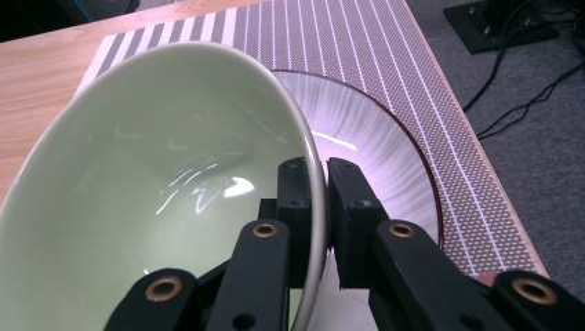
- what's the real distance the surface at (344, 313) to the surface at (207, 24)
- 0.289 m
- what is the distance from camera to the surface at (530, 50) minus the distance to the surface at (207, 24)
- 0.756 m
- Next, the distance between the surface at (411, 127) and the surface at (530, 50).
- 1.226 m
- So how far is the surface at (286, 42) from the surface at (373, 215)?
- 0.218 m
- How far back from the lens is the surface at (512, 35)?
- 1.079 m
